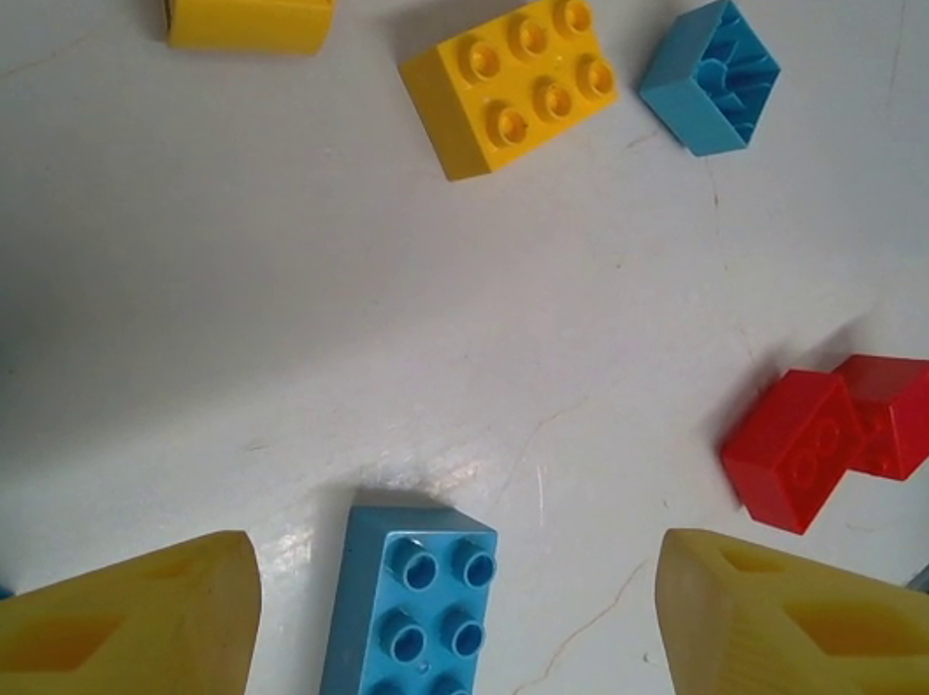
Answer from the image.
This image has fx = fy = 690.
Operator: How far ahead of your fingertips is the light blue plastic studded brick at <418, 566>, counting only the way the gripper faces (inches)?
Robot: 1.8 in
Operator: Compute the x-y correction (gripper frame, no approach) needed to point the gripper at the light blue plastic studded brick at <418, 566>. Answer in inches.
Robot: left by 0.3 in, down by 1.9 in
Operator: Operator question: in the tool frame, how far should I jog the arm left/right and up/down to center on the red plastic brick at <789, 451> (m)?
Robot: right by 0.110 m, down by 0.067 m
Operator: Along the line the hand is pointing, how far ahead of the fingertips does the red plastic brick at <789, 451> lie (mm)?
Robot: 114 mm
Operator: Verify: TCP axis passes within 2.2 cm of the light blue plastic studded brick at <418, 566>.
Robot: no
